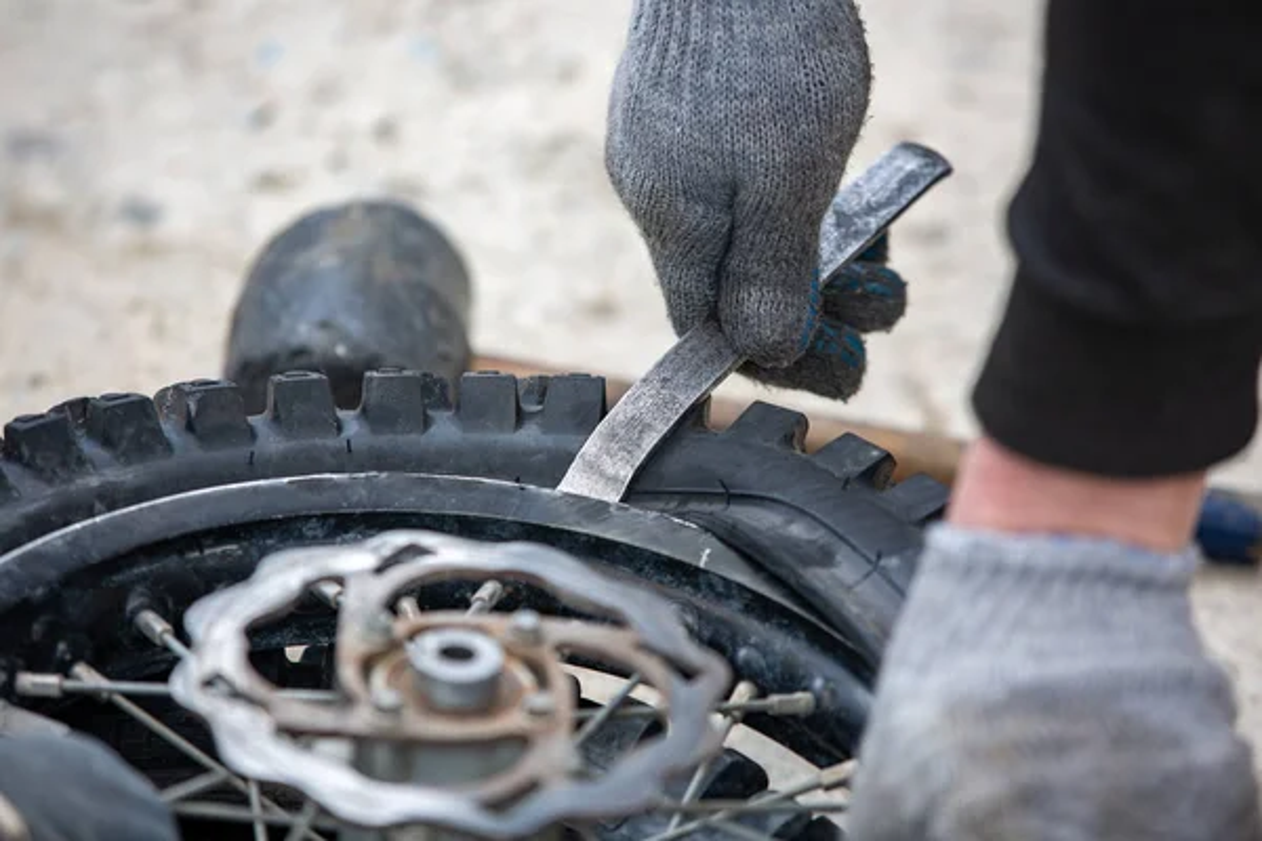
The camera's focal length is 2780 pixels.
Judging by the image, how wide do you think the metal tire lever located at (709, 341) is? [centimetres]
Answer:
2.3 centimetres or so.
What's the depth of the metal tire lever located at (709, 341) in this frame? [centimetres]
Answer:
131.3 centimetres.
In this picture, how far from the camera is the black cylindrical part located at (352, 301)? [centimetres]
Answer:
Its depth is about 155.2 centimetres.
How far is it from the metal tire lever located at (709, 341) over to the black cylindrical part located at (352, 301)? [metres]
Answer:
That's roughly 0.309 metres.
